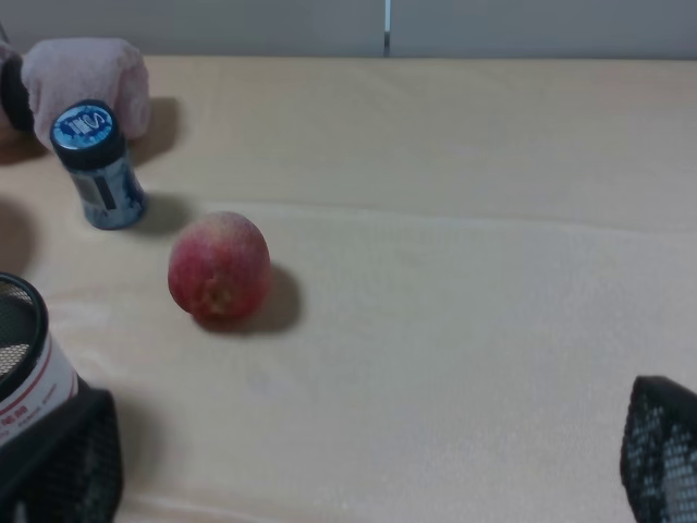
Tell me which way, left or right, the TCP should go for the red peach at (219, 278).
Answer: left
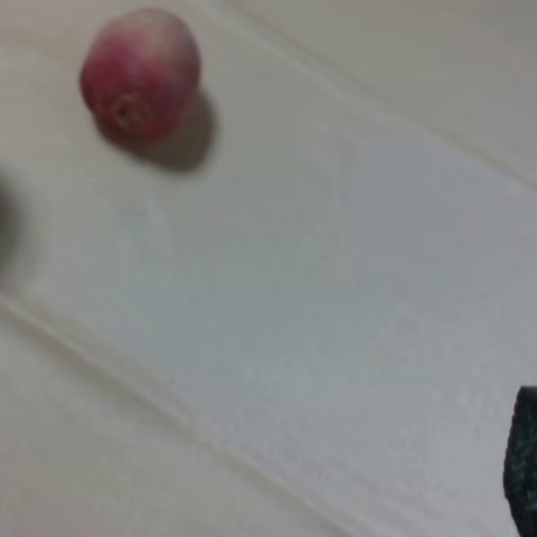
Tell me which way, left or right, the TCP should go for the red peach at (142, 64).
Answer: left
